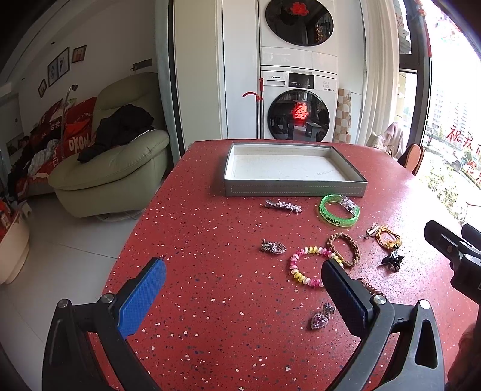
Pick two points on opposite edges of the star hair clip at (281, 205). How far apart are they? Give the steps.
Actual size ≈ 6.2 cm
Opposite edges: (265, 202), (301, 209)
Size in pixels = √((301 − 265)² + (209 − 202)²) = 37 px
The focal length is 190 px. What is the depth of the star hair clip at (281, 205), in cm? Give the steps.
Depth = focal length × actual size ÷ size in pixels = 190 × 6.2 ÷ 37 = 31.8 cm
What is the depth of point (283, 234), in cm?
26.3
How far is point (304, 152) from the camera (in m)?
0.48
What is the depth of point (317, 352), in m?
0.13
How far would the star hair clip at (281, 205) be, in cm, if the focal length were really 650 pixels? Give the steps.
Depth = focal length × actual size ÷ size in pixels = 650 × 6.2 ÷ 37 = 108.9 cm
